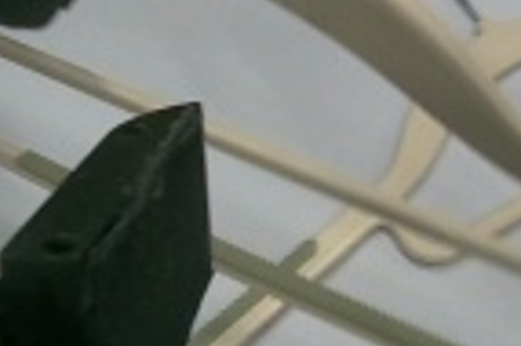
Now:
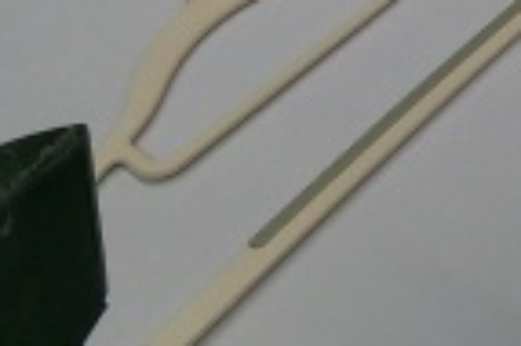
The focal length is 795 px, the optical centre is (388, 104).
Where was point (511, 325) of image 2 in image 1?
out of view
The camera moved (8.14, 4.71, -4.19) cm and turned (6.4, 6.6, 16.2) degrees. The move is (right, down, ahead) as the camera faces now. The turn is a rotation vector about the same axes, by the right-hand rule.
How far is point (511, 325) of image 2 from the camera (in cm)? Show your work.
Match in image 1: out of view, so can't triangulate
Estimated depth ~ 22.6 cm
